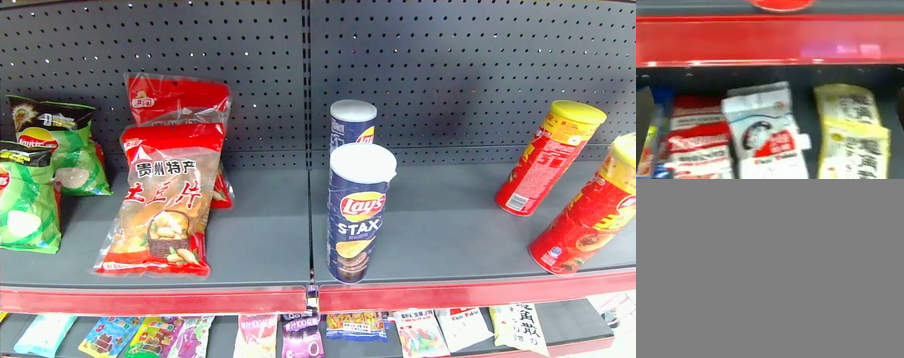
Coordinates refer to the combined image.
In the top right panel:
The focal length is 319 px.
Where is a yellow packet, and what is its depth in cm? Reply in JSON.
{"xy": [852, 143], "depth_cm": 64.7}
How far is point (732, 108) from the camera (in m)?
0.650
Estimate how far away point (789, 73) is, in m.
0.733
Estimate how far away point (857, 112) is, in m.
0.700
